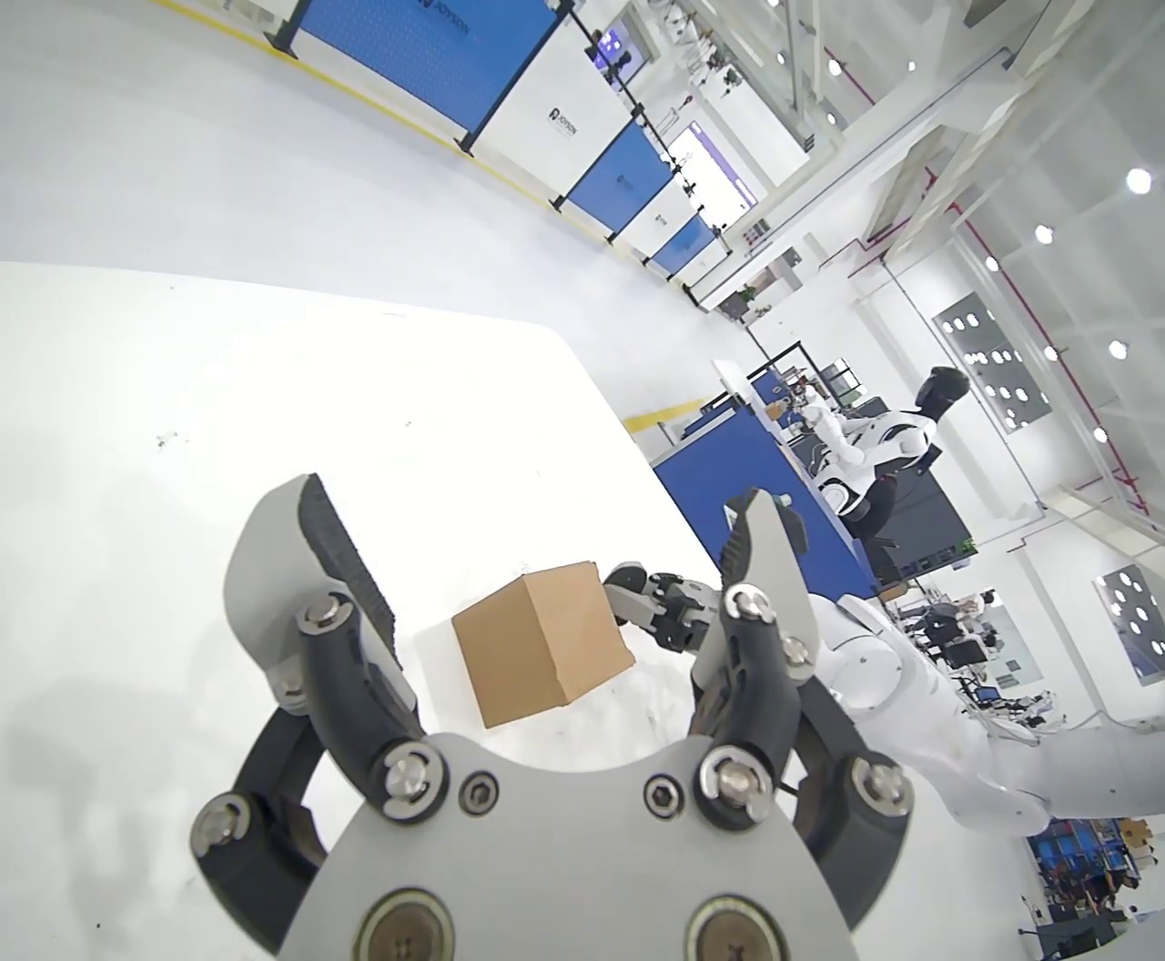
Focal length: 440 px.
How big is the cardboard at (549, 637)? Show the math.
Physical size ≈ 10.8 cm
Edges: (466, 664), (613, 618)
Size in pixels = √((613 − 466)² + (664 − 618)²) = 154 px
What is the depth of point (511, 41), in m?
2.620
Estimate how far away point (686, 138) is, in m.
5.728
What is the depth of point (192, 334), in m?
0.280
